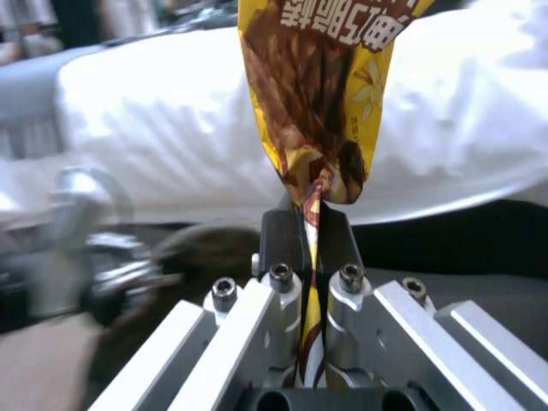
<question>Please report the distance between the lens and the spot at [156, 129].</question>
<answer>approximately 0.537 m</answer>
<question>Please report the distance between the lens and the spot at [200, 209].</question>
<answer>approximately 0.589 m</answer>
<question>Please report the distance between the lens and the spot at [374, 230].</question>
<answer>approximately 0.551 m</answer>
